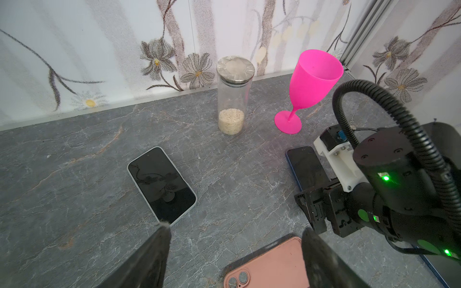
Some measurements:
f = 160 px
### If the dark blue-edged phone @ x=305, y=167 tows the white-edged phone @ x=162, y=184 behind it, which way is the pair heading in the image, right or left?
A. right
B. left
A

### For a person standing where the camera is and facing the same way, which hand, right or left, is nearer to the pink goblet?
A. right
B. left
A

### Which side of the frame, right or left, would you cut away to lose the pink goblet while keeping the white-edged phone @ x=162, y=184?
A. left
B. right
B

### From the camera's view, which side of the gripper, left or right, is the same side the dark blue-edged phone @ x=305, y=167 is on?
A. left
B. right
B

